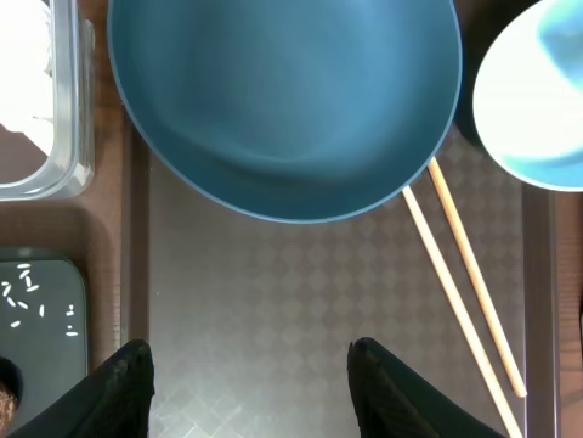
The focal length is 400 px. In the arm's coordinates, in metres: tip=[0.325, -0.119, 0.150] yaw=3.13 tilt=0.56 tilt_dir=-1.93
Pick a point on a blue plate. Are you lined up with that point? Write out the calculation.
Blue plate: at (290, 95)
Spot straight below the gripper: (198, 288)
Error right in the image ~ 0.059 m
Error up in the image ~ 0.128 m
Image right, in the arm's axes = (cos(yaw), sin(yaw)) = (cos(3.13), sin(3.13)) = (-1.000, 0.012)
Image up, in the arm's axes = (-sin(yaw), cos(yaw)) = (-0.012, -1.000)
Move = error right * image right + error up * image up = 0.059 * (-1.000, 0.012) + 0.128 * (-0.012, -1.000) = (-0.061, -0.127) m
Target = tip + move = (0.325, -0.119) + (-0.061, -0.127) = (0.264, -0.246) m
Distance to move = sqrt((-0.061)**2 + (-0.127)**2) = 0.141 m
Lined up (within 0.02 m)? 0.141 >= 0.02, so no
